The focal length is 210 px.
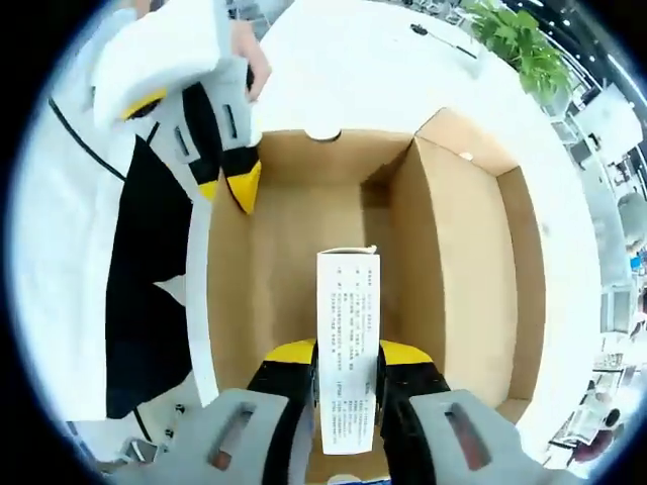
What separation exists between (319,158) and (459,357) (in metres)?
0.203

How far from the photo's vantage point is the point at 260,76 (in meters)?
0.097

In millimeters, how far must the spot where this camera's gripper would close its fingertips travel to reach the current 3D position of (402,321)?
84

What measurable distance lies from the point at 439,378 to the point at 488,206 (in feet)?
0.621

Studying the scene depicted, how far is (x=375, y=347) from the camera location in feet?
0.301

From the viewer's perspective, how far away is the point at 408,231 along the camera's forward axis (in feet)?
0.609

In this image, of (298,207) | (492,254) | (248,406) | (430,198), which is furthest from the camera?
(298,207)

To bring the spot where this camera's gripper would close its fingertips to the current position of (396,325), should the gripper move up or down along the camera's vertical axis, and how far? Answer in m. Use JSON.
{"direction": "down", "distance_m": 0.023}

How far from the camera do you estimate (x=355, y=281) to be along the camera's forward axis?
9.6 centimetres

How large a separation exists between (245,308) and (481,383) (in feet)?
0.767

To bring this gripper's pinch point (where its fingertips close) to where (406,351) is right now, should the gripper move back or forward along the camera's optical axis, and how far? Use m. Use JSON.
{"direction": "back", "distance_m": 0.038}

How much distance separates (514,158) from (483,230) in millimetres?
113

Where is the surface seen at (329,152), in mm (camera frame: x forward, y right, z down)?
(174, -10, -84)

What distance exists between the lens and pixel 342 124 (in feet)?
0.495

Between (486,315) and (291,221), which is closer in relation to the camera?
(486,315)

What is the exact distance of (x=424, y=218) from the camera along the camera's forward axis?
0.516 ft

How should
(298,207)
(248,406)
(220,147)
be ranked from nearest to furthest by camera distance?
(248,406) → (220,147) → (298,207)

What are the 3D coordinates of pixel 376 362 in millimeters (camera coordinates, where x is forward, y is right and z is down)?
(90, 17, 54)

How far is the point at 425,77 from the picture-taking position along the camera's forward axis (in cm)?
10.6

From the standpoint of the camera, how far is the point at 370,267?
9.7 centimetres

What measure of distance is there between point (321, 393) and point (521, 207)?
270 millimetres

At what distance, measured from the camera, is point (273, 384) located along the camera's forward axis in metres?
0.062

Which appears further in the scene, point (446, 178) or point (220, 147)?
point (446, 178)

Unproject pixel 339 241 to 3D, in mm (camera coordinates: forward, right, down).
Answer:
(215, -2, -6)

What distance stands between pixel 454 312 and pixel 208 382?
0.825 ft

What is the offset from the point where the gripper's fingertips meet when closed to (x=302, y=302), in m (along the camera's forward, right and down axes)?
(0.069, -0.047, -0.003)

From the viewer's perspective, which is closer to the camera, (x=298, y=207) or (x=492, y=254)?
(x=492, y=254)
